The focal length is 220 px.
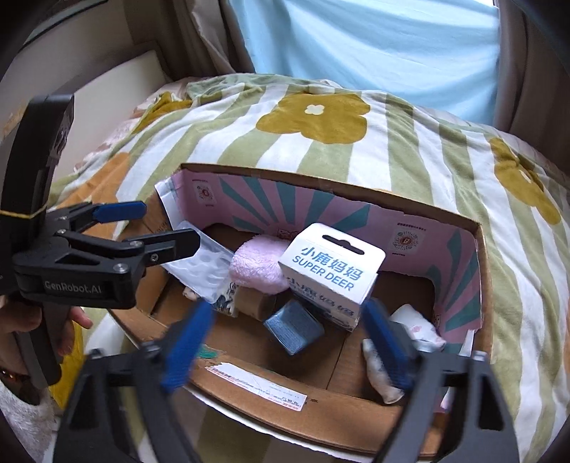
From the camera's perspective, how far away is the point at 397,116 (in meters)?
0.41

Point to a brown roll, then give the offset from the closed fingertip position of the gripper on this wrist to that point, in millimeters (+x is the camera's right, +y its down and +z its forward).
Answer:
(255,302), offset (-28, 17, 64)

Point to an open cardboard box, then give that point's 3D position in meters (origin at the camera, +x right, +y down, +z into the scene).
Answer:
(320, 185), at (0.029, -0.047, 0.173)

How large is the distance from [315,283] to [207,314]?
7.1 centimetres

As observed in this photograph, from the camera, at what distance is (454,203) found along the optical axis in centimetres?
26.6

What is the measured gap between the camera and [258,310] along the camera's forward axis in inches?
7.60

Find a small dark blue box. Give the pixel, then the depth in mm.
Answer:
(293, 327), 175 mm

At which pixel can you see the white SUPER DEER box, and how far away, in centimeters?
[331, 270], 13.8 centimeters

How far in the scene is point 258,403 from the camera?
93mm

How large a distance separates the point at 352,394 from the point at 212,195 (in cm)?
26.0

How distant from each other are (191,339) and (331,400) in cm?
10.9

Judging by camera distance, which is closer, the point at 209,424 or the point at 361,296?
the point at 361,296

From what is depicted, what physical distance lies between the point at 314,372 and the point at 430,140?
19.29 inches

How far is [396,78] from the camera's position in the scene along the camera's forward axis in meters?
0.59

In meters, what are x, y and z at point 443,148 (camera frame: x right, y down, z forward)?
(0.349, -0.209, 0.352)

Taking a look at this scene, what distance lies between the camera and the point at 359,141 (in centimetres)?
35.7

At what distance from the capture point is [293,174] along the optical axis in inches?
7.05

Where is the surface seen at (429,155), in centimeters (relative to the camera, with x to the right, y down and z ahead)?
(28.4, -17.2, 33.5)

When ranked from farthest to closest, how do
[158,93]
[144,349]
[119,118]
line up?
[158,93] → [119,118] → [144,349]

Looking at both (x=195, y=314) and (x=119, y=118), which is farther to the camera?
(x=119, y=118)

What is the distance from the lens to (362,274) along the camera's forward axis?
5.18 inches
